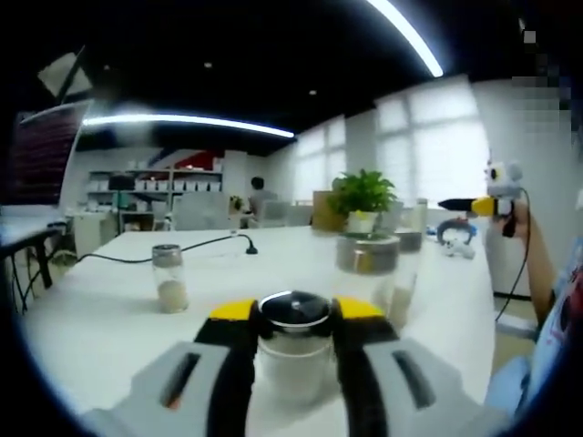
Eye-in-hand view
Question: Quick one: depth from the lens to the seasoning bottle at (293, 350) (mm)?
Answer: 86 mm or so.

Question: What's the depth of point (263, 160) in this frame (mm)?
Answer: 5606 mm.

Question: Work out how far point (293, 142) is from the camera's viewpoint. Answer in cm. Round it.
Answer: Close to 463 cm.

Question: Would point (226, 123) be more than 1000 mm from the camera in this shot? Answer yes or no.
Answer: yes

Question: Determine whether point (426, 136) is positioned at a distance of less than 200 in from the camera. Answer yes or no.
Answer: yes

